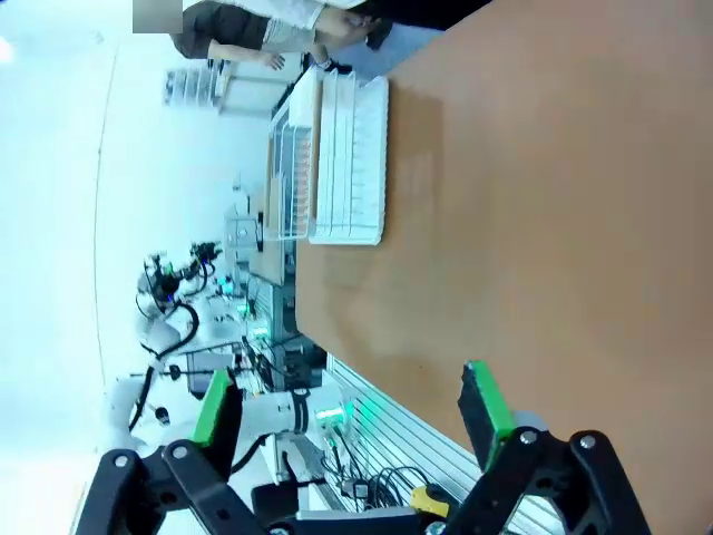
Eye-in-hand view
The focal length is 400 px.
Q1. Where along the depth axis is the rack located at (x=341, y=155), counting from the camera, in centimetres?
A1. Around 67.2 cm.

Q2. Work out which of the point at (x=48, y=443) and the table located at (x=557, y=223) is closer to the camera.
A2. It's the table located at (x=557, y=223).

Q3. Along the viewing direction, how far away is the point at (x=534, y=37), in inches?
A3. Its depth is about 14.7 in.

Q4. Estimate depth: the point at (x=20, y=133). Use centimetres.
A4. Close to 389.3 cm.

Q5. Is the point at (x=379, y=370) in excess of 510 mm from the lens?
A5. Yes

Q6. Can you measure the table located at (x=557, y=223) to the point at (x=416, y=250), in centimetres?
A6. It comes to 27.5 cm.

